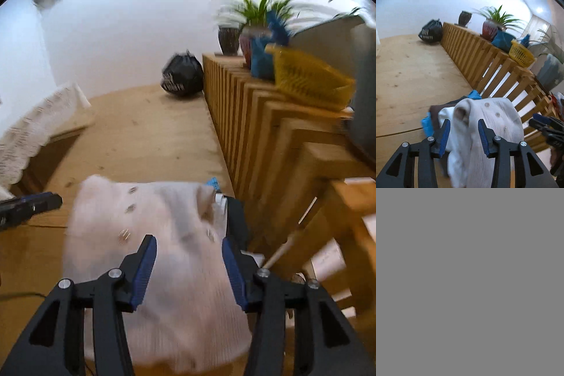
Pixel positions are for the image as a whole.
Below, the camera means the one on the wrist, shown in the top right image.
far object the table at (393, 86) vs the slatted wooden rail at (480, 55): slatted wooden rail
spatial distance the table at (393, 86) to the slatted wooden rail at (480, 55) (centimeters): 47.4
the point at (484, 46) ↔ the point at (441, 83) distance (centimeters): 30.2
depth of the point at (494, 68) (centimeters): 39.5
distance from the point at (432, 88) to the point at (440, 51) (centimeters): 44.3
